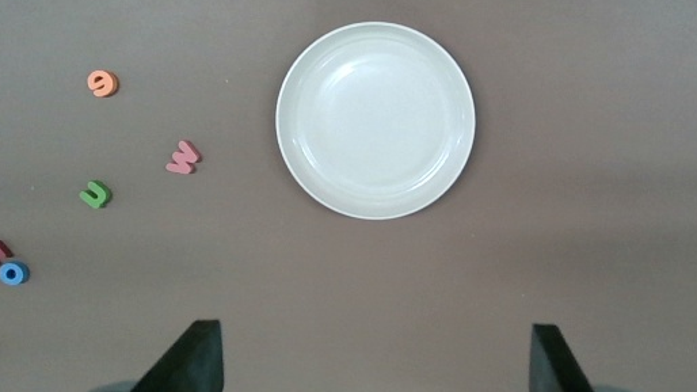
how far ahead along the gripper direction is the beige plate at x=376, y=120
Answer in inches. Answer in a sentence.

Moving straight along its axis, the tool tip reaches the level of the beige plate at x=376, y=120 after 15 in.

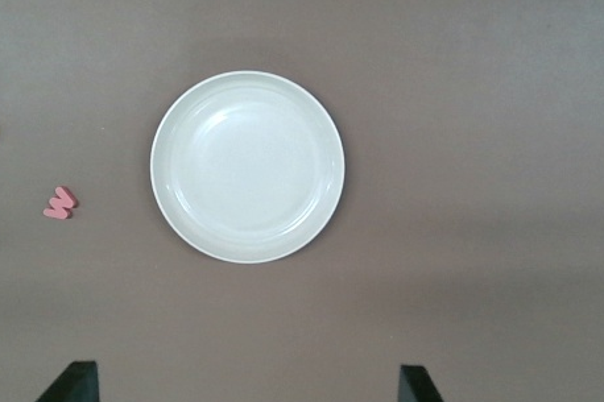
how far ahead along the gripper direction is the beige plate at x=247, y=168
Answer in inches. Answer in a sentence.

Moving straight along its axis, the tool tip reaches the level of the beige plate at x=247, y=168 after 15 in.

